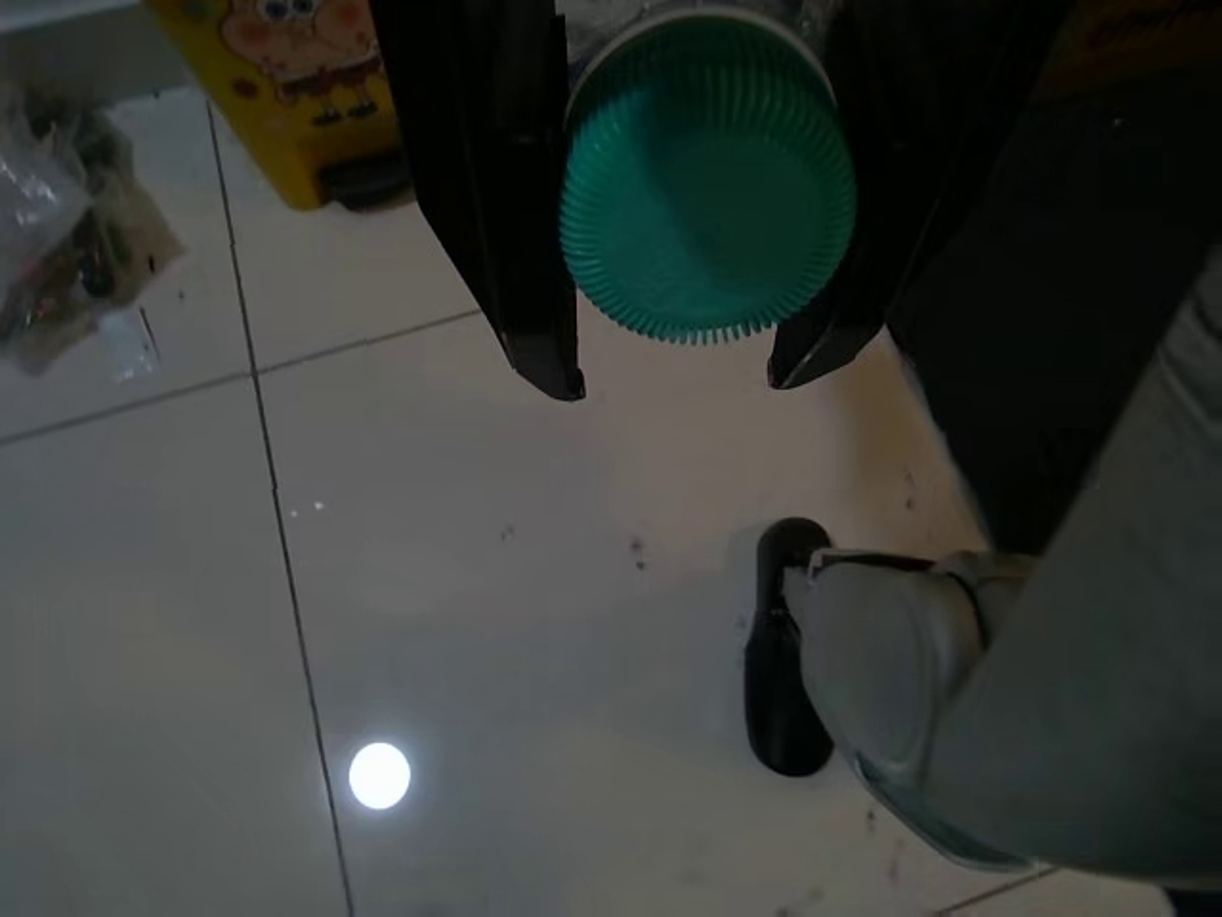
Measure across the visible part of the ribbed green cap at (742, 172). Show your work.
Actual size ≈ 2.6 cm
Edges: (564, 172), (854, 172)
Size in the image = 854 - 564 = 290 px
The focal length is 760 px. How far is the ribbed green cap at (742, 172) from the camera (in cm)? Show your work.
Depth = focal length * actual size / size in the image = 760 * 2.6 / 290 = 6.8 cm
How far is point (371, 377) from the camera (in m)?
0.66
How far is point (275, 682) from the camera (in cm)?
59.4
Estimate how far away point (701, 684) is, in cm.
60.2
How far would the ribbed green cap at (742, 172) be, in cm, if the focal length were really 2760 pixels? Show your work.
Depth = focal length * actual size / size in the image = 2760 * 2.6 / 290 = 24.7 cm
